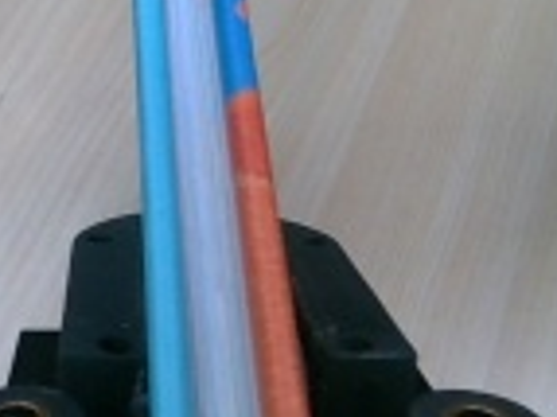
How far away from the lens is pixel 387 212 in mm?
379

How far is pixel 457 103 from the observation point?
416 millimetres

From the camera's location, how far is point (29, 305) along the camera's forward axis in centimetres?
34.2

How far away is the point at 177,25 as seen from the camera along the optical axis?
0.094 metres

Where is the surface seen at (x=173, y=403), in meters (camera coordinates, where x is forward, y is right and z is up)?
(0.075, -0.009, -0.017)

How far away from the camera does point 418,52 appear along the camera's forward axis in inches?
17.05

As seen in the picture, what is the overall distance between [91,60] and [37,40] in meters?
0.034

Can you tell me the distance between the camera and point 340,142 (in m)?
0.400

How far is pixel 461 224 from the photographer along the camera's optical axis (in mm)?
378

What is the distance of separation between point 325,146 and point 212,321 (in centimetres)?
32.4

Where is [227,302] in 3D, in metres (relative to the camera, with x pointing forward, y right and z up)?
(0.079, -0.005, -0.009)

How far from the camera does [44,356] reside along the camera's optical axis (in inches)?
3.54

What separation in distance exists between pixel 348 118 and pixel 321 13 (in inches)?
2.74

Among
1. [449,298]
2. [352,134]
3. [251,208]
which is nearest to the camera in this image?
[251,208]

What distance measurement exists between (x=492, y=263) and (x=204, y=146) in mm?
297

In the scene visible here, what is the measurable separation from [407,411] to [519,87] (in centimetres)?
36.6

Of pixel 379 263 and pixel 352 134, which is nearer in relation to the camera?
pixel 379 263

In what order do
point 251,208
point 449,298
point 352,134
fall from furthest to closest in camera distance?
point 352,134 > point 449,298 > point 251,208

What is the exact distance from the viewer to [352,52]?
432 millimetres

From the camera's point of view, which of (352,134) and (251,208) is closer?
(251,208)

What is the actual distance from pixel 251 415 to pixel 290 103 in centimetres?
34.6

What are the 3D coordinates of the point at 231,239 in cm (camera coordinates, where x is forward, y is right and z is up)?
(8.3, -0.5, -0.3)
